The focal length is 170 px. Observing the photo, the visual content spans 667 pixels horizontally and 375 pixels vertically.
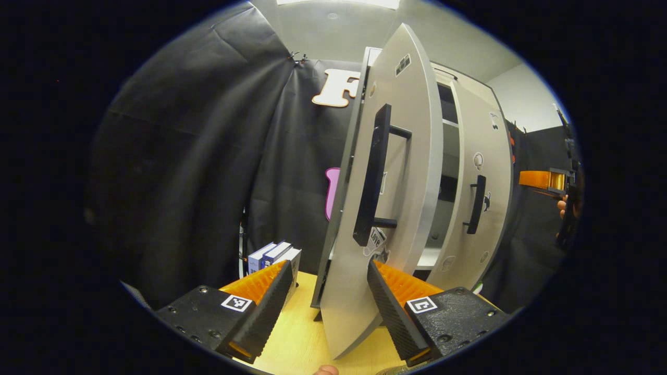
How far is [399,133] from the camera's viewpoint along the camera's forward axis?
136mm

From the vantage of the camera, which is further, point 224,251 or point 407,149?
point 224,251

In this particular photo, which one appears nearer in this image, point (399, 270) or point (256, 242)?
point (399, 270)

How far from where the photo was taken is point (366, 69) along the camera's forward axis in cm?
35.2

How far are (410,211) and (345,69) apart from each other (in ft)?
3.08

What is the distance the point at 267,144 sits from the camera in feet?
2.21

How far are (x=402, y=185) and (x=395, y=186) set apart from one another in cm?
1.3

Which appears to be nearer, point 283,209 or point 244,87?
point 244,87

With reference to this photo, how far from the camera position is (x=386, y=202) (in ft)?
0.54

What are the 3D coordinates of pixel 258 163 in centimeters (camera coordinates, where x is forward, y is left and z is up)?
(65.9, 31.7, 13.1)

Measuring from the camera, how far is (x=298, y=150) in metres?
0.71

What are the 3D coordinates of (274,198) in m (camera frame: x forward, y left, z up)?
(0.699, 0.255, -0.043)

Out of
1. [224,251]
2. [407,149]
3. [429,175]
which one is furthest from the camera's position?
[224,251]

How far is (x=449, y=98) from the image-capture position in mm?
386

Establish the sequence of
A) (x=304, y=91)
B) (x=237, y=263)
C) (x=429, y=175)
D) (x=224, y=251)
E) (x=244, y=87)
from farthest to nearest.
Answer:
1. (x=304, y=91)
2. (x=237, y=263)
3. (x=224, y=251)
4. (x=244, y=87)
5. (x=429, y=175)

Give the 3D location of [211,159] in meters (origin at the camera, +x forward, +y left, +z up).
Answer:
(0.407, 0.374, 0.109)

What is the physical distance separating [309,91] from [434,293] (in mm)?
915

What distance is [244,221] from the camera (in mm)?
655

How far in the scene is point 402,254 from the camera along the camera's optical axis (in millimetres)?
113

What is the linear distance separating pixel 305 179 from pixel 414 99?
61.8 centimetres

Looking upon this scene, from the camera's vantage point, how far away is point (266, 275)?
9.9 cm

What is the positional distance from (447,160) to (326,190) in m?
0.54

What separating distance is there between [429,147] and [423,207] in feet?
0.17
